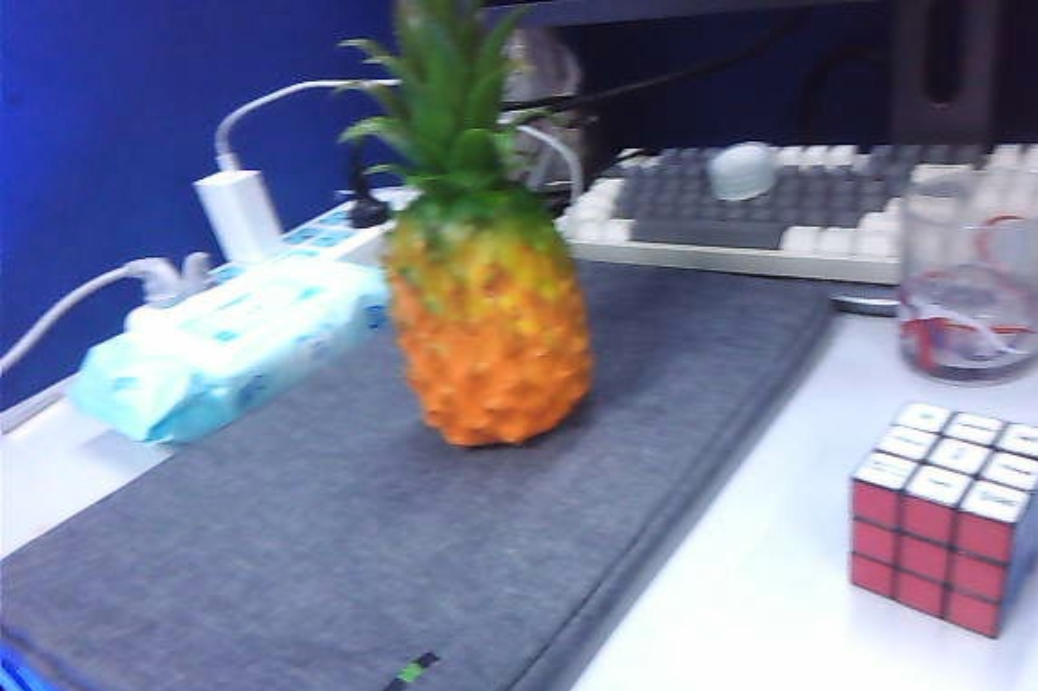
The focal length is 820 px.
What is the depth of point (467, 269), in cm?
37.0
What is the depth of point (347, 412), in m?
0.481
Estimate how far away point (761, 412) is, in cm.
42.8
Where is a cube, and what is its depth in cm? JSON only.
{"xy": [953, 488], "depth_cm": 28.9}
